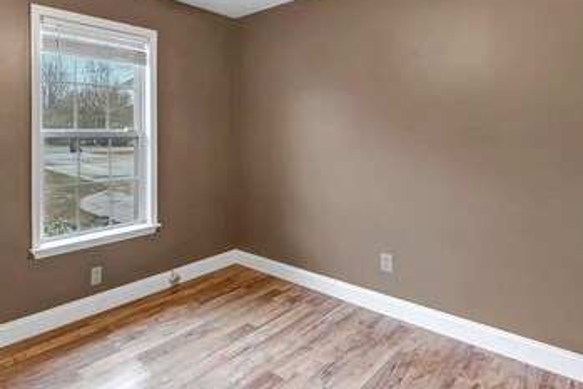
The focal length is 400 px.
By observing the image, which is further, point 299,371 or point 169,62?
point 169,62

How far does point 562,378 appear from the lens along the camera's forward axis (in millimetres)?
2707

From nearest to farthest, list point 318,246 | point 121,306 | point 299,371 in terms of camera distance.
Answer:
point 299,371
point 121,306
point 318,246

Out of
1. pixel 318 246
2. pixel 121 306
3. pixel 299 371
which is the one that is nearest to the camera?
pixel 299 371

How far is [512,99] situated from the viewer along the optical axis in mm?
2640

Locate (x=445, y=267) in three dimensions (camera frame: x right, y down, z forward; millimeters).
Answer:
(929, 436, 3001)

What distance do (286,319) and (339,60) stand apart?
6.49ft

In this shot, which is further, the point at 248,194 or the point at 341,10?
the point at 248,194

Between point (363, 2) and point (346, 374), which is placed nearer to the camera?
point (346, 374)

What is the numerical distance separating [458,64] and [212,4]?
197cm

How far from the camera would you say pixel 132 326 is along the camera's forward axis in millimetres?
2665

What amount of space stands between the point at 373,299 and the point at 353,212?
63 centimetres

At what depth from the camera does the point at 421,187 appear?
9.87 ft

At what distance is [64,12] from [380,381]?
2.93 m

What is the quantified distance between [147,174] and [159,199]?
23 cm

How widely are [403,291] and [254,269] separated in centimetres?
132

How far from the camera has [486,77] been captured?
8.82 ft

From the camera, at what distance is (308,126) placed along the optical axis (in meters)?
3.43

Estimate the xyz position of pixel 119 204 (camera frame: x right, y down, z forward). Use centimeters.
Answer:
(-137, 8, 296)

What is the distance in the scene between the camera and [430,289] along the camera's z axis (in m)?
3.07

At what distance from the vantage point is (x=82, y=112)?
257cm

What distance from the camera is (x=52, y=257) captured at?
96.9 inches

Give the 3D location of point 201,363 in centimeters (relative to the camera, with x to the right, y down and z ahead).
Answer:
(-55, 95, 240)
